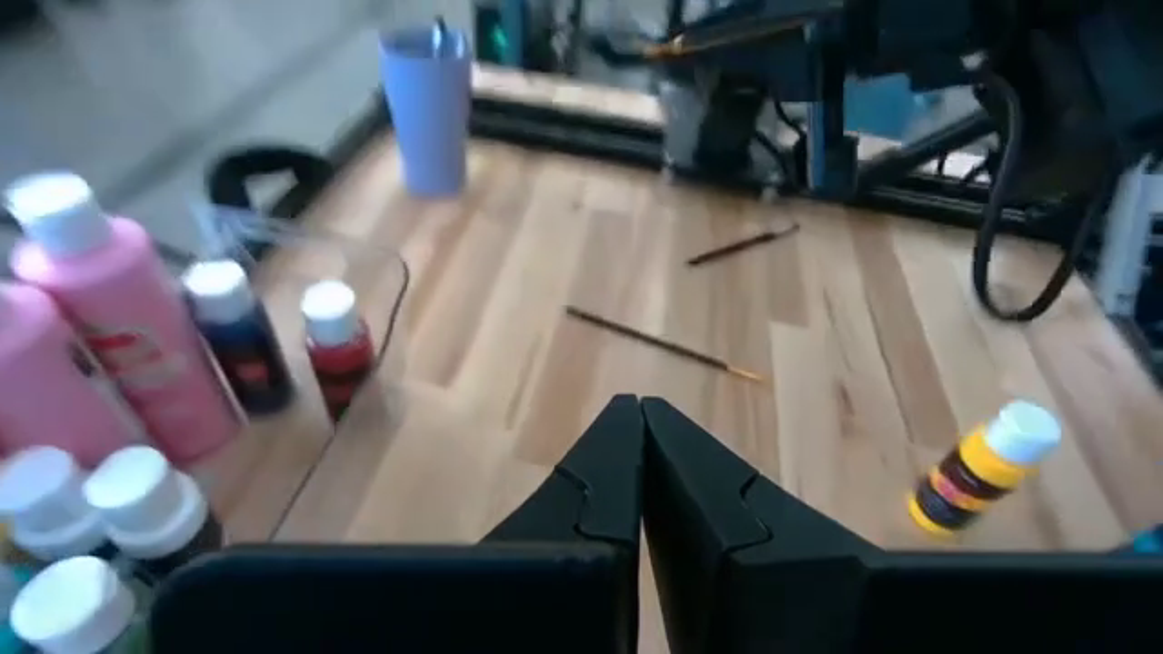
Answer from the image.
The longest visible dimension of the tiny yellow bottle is 100 millimeters.
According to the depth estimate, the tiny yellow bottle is 309 millimeters from the camera.
